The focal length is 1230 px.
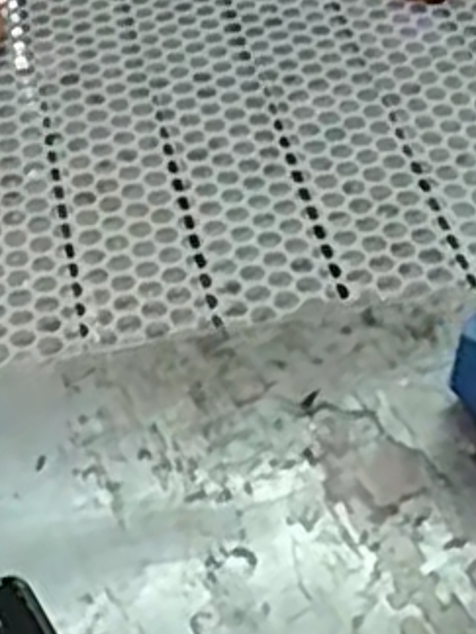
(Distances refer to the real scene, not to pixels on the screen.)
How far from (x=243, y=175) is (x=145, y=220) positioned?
63 mm

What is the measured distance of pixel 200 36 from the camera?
29.74 inches

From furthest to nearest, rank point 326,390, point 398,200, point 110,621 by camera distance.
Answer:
point 398,200
point 326,390
point 110,621

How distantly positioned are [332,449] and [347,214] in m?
0.164

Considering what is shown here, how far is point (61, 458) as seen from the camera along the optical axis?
1.739 feet

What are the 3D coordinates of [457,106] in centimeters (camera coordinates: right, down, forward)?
(12.6, -12.1, 70.7)

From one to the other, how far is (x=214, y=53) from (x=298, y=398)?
0.281 meters

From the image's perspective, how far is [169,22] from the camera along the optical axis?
0.767 meters

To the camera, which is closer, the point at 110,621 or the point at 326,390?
the point at 110,621

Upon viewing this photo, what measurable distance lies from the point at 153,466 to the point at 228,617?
0.073 meters

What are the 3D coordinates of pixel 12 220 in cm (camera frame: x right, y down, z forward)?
(-12.1, -5.2, 65.1)

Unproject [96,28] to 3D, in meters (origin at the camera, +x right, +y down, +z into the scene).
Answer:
(-0.089, -0.183, 0.761)

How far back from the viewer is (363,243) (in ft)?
2.102

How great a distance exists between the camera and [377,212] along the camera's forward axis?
0.655 meters

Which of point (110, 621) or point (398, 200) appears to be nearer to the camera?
point (110, 621)

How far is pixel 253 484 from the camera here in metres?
0.527

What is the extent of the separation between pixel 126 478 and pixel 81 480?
0.019 meters

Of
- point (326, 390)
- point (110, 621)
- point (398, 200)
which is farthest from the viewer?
point (398, 200)

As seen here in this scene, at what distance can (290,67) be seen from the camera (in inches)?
28.82

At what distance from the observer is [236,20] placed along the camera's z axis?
0.768 metres

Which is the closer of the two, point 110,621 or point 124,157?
point 110,621

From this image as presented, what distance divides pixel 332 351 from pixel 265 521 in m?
0.087

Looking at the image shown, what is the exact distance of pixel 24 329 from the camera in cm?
60.0
